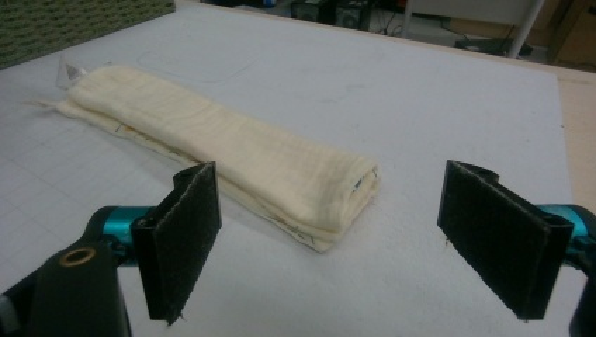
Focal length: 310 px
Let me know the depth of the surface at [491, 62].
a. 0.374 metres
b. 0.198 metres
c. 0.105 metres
a

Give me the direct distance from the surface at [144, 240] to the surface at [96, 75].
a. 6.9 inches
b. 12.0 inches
b

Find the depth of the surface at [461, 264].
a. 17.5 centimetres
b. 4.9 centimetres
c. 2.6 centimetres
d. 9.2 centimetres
a

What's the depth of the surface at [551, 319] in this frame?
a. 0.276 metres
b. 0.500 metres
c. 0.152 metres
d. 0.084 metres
c

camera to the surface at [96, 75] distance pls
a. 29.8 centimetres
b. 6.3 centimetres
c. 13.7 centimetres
a

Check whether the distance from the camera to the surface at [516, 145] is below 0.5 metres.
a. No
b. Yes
b

